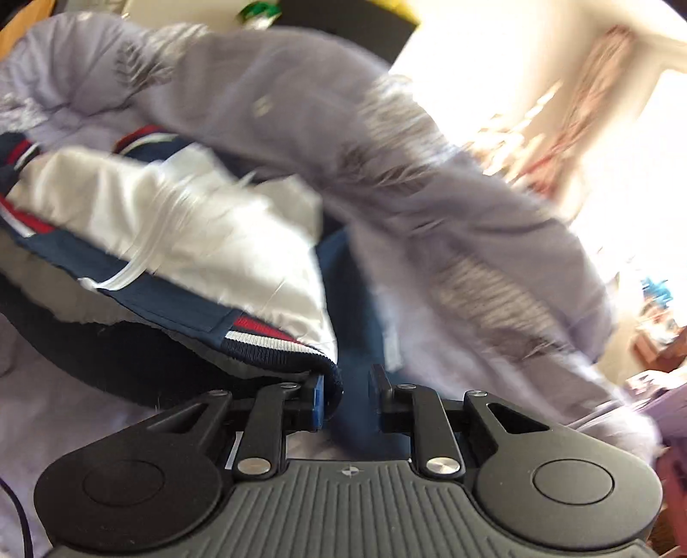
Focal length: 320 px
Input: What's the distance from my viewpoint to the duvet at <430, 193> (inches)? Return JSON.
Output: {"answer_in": 20.9}
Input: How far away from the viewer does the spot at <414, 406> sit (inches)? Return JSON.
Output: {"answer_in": 3.1}
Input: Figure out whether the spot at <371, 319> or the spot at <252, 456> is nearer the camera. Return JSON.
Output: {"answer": "spot at <252, 456>"}
